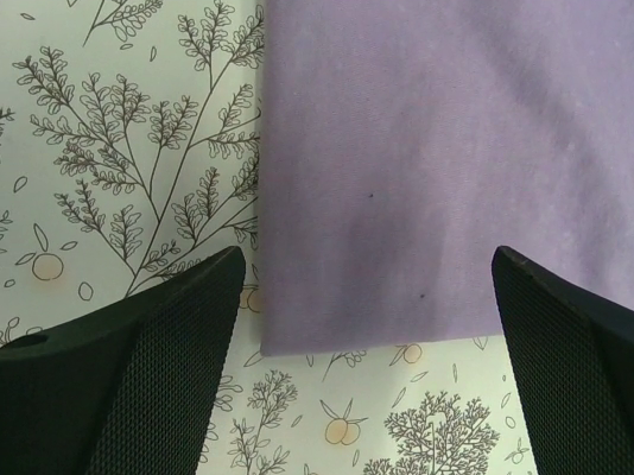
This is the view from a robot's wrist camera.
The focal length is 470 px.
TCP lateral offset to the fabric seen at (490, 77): Right 4.6 cm
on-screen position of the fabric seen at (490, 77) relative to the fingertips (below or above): Above
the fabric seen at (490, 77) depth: 17.4 cm
